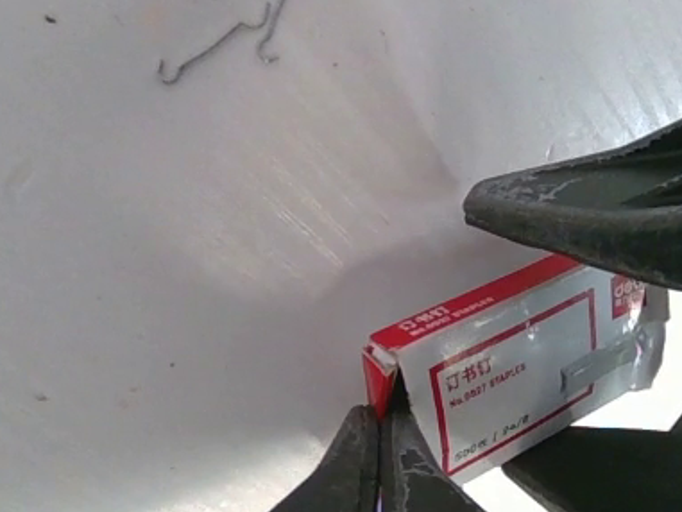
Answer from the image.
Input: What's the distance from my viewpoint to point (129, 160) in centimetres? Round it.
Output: about 13 cm
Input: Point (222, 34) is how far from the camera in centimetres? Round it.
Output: about 13 cm
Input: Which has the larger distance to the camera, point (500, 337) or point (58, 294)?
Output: point (500, 337)
